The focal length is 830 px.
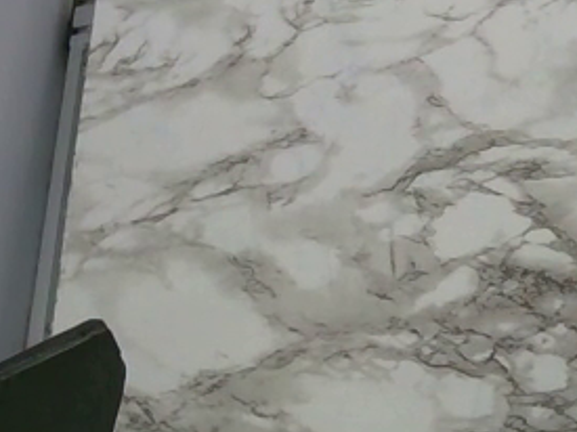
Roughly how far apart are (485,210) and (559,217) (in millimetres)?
43

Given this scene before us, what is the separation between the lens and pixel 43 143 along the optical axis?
612 mm

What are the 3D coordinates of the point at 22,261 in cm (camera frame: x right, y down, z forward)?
(-17.3, 3.0, 56.6)

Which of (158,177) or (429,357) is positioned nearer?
(429,357)

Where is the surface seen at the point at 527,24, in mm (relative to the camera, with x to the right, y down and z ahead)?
(160, -128, 536)

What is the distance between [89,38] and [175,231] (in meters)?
0.199

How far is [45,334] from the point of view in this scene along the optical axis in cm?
53.2

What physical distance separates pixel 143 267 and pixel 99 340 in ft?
1.274

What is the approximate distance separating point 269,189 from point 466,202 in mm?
126

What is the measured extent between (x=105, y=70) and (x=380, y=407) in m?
0.329

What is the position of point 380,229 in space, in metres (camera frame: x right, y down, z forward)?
(0.056, 0.008, 0.493)

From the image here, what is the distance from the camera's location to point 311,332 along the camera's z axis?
47.4 centimetres

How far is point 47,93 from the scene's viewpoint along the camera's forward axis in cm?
62.9

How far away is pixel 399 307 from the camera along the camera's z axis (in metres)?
0.465

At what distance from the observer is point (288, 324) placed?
48.1 cm

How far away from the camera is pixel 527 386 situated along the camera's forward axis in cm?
42.2

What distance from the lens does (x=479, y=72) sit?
52.8 cm

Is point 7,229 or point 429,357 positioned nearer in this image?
point 429,357

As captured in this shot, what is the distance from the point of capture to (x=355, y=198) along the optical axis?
1.669 feet

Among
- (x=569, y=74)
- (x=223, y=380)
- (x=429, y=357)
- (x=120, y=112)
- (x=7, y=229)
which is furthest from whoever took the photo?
(x=120, y=112)

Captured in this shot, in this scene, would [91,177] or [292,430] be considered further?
[91,177]

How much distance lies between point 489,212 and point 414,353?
0.096 m

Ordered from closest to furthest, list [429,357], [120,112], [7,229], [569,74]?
1. [429,357]
2. [569,74]
3. [7,229]
4. [120,112]
